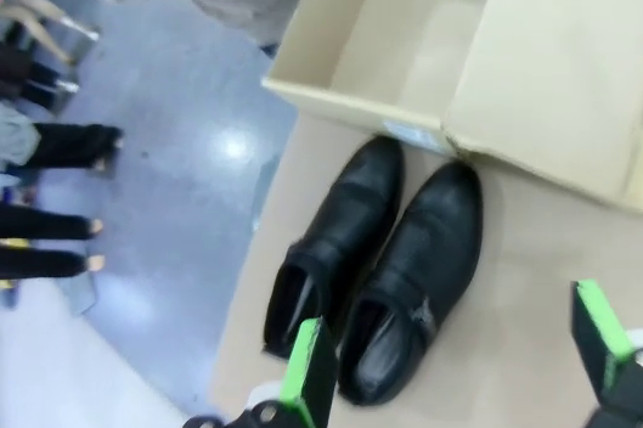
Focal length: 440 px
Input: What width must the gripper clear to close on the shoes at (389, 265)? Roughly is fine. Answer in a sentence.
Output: A grasp on the shoes at (389, 265) requires a jaw opening of about 0.09 metres.
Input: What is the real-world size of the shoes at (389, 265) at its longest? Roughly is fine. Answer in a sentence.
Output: The object referred to as the shoes at (389, 265) is roughly 0.26 metres long.
